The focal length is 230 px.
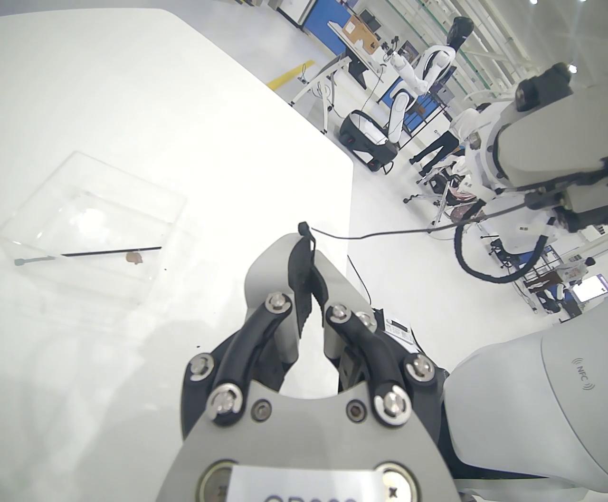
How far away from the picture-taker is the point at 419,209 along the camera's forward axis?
293.5 cm

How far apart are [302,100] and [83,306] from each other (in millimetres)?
2871

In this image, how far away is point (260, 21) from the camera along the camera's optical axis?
3.210 m

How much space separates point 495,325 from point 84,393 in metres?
3.273

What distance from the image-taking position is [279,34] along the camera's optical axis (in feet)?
11.190

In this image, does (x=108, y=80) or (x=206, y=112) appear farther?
(x=206, y=112)

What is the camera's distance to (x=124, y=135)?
9.89 inches

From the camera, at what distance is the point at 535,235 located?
201mm

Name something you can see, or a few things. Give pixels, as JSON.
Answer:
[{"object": "black zip tie", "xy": [302, 229]}]

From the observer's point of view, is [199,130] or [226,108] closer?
[199,130]

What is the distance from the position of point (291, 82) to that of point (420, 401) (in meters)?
3.290

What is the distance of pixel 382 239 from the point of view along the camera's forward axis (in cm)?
201.1

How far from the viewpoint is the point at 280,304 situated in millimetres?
85

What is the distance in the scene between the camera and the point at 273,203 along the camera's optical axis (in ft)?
1.158

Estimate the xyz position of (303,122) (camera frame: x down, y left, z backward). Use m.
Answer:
(-0.337, 0.016, -0.591)

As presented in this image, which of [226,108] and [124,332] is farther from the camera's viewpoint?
[226,108]

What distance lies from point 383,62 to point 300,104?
899 millimetres

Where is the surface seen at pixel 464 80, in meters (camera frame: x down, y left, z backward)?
(-3.478, -3.156, -4.353)
